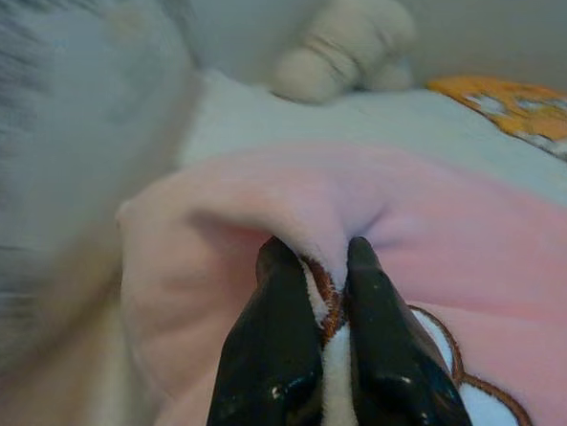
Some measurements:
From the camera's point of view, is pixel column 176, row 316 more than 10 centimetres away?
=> yes
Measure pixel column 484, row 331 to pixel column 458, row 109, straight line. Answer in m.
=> 1.121 metres
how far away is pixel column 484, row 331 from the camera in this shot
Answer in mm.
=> 102 millimetres
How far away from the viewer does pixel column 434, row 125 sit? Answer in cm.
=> 95.5 centimetres
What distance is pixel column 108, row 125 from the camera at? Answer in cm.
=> 41.4 centimetres
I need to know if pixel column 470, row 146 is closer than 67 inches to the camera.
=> yes
